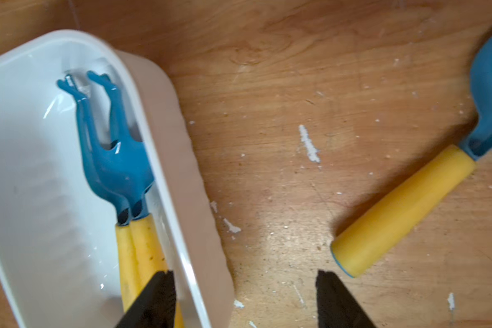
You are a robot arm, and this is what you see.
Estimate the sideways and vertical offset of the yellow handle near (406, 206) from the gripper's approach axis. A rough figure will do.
10 centimetres right / 3 centimetres down

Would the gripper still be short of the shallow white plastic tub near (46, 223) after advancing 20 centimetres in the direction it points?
No

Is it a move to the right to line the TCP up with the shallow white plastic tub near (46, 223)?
No

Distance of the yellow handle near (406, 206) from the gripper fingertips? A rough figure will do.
Approximately 13 centimetres

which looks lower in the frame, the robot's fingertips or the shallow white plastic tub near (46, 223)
The robot's fingertips

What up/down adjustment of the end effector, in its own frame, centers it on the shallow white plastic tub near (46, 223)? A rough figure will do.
9 centimetres down

